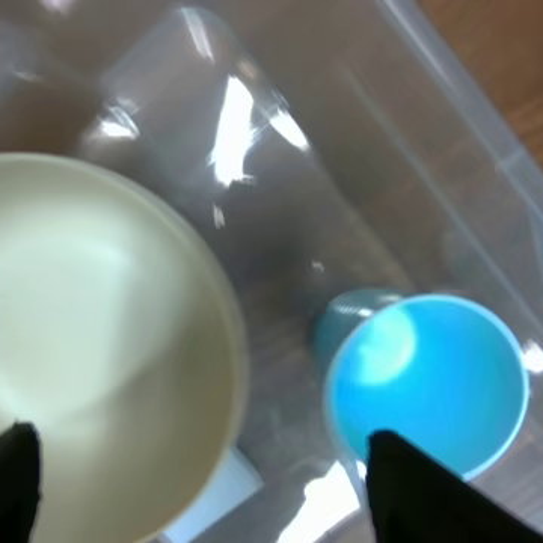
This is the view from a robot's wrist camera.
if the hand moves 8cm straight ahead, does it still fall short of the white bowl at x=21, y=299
Yes

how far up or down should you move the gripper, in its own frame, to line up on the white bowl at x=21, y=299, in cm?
Down: 4.8cm

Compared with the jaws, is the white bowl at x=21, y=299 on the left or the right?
Left

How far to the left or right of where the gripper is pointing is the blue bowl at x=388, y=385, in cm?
Right: 9.2cm

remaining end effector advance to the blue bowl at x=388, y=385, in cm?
Roughly 12.6cm

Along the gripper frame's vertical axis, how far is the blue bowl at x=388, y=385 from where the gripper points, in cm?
Down: 8.7cm

